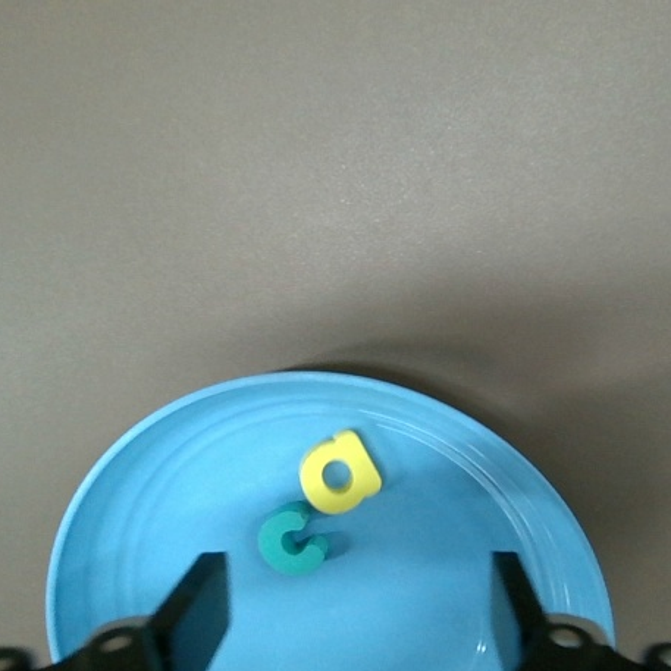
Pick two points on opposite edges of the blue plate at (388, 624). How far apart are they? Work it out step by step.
Actual size ≈ 17.8 cm
Edge pixels: (56, 538), (585, 538)
Size in the image = 585 - 56 = 529 px
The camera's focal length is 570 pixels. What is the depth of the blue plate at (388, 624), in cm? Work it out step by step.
Depth = focal length · actual size / size in the image = 570 · 17.8 / 529 = 19.2 cm
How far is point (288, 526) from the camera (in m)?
0.201
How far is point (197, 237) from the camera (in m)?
0.198
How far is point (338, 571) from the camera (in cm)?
21.1
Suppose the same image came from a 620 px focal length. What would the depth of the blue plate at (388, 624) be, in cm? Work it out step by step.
Depth = focal length · actual size / size in the image = 620 · 17.8 / 529 = 20.9 cm
